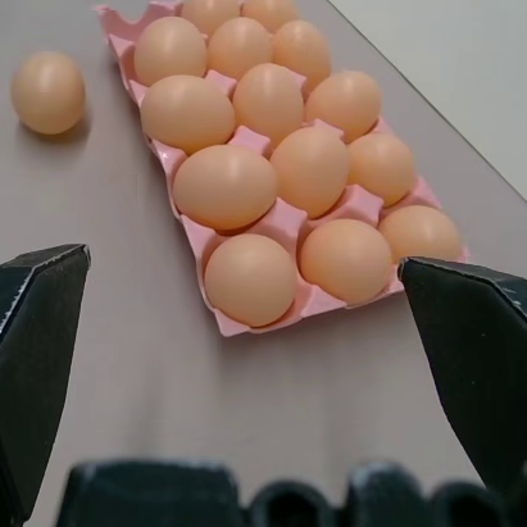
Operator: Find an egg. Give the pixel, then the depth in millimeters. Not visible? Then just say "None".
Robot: (49, 91), 260 millimetres
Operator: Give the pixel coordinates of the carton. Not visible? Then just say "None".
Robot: (216, 310)
